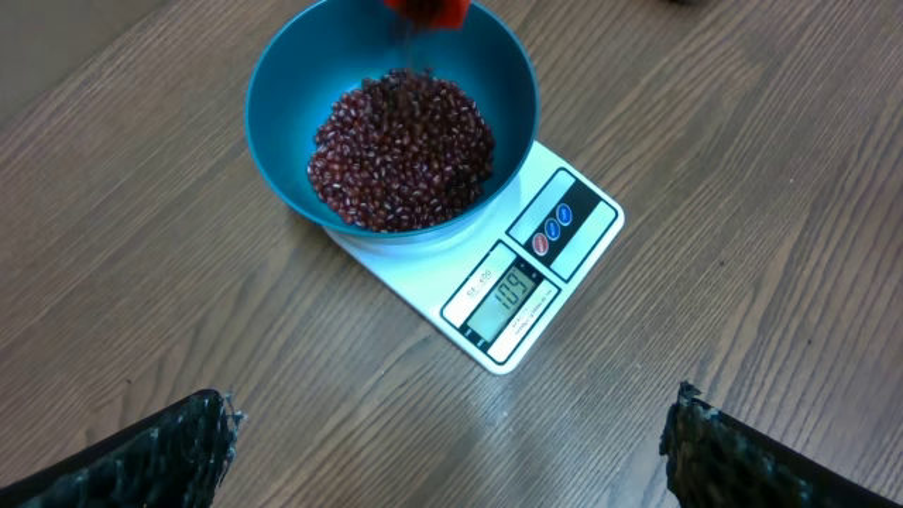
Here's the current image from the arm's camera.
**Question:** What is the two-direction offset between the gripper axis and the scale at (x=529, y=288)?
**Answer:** 5.2 cm right, 8.6 cm down.

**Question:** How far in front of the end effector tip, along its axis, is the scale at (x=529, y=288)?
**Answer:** 20.1 cm.

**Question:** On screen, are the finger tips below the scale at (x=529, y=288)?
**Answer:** Yes.

